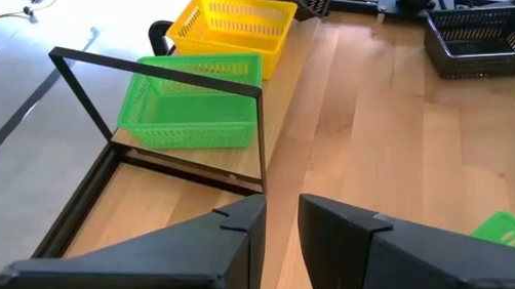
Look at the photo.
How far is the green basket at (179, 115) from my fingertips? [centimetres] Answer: Approx. 35.0 cm.
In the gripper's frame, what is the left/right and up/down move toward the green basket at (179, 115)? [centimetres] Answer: Left 10.6 cm and down 4.6 cm.
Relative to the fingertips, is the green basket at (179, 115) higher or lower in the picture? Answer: Higher.
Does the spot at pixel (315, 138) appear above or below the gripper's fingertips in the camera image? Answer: Above.
